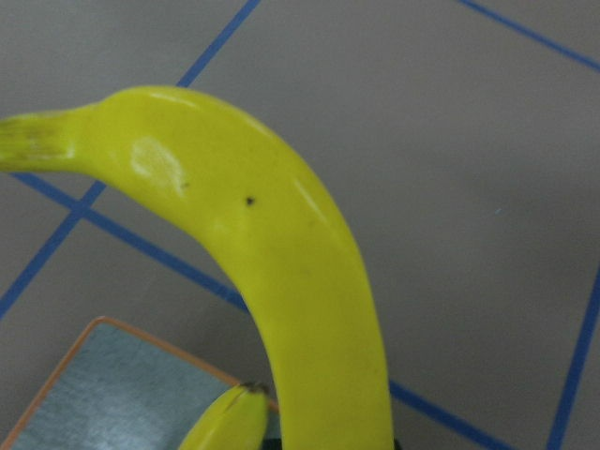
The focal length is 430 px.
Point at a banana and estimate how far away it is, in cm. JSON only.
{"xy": [188, 155], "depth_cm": 13.8}
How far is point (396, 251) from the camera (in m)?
0.360
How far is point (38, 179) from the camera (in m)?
0.351
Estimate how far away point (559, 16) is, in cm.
46.7
